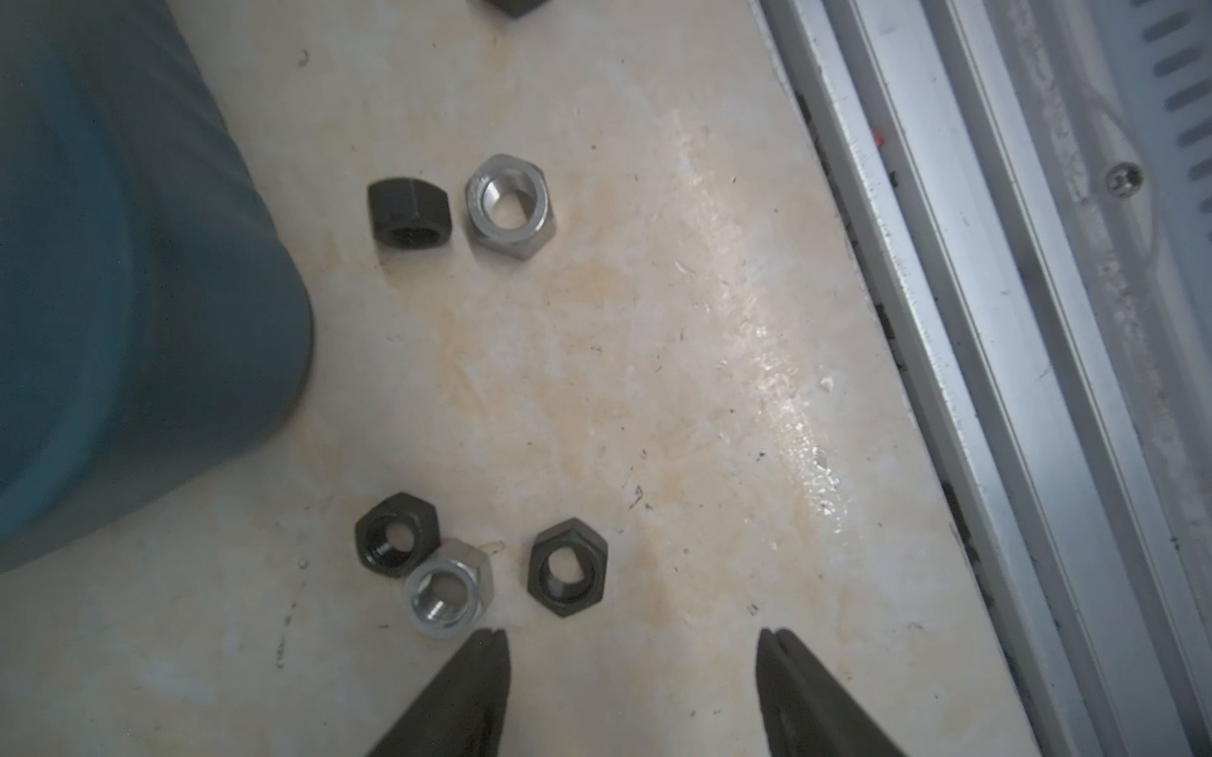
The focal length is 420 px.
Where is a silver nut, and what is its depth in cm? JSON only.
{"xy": [507, 175], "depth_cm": 12.7}
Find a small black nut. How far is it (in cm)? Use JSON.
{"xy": [410, 206], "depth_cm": 11.7}
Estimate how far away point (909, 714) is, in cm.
14.5
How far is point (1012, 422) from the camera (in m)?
0.143
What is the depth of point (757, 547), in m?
0.141
